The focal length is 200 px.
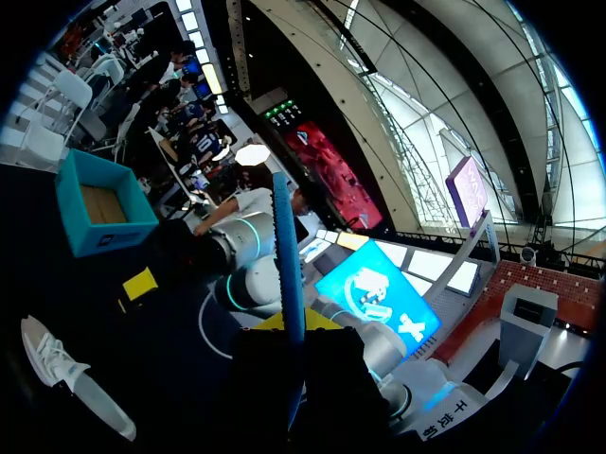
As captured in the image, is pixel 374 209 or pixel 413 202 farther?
pixel 374 209

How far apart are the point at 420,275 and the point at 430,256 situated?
44.5cm

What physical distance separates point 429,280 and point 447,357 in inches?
60.17

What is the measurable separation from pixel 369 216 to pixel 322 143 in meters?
2.875

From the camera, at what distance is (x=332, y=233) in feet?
22.085

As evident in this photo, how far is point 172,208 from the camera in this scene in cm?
229.4

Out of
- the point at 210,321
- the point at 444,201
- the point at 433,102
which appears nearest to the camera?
the point at 210,321

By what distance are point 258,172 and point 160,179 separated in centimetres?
404.6

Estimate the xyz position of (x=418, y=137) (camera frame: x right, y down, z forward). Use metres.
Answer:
(3.015, -2.410, 4.088)

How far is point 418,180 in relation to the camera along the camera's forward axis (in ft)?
15.782

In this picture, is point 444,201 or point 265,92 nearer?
point 444,201

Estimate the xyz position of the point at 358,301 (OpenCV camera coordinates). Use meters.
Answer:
(0.465, 0.571, 1.524)

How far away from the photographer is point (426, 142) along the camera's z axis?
3.964 m

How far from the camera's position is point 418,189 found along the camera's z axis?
16.119 ft

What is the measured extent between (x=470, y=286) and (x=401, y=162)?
418.7 cm

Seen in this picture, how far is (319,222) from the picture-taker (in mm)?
7063

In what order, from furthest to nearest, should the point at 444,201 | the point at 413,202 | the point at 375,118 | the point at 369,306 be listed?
the point at 413,202
the point at 375,118
the point at 444,201
the point at 369,306

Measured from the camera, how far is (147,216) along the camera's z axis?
619 mm

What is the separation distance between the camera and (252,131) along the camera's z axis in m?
5.863

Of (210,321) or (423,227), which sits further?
(423,227)

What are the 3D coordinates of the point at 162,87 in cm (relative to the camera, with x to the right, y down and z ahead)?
(-176.8, -183.3, 156.8)

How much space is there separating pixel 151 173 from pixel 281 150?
4.756 m

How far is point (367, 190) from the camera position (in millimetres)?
6253
